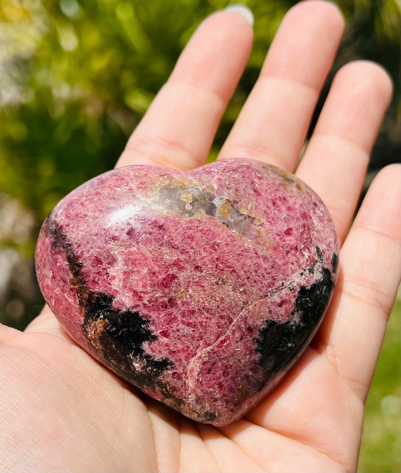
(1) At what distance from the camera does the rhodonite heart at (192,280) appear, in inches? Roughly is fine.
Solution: 5
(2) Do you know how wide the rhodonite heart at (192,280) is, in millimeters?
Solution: 70
